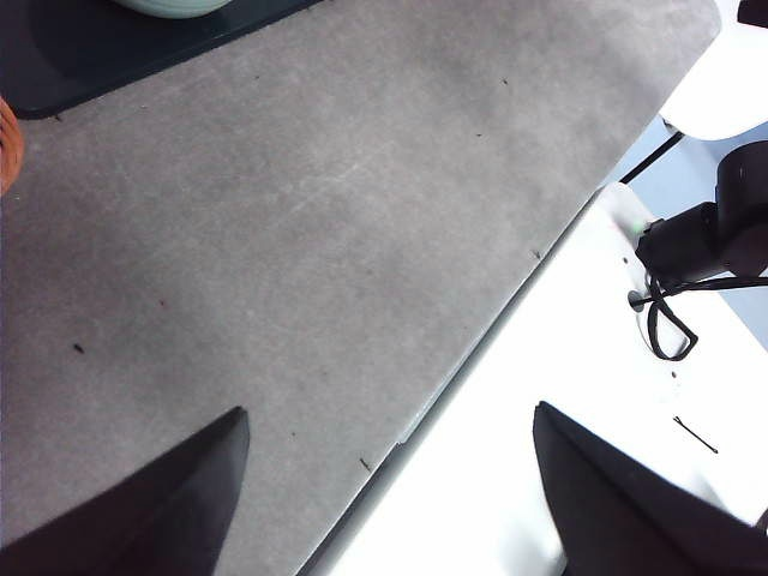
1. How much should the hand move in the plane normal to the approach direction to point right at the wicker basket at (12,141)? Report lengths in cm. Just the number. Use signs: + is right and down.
(-14.8, -5.1)
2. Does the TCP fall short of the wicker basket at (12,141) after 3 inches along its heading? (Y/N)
Y
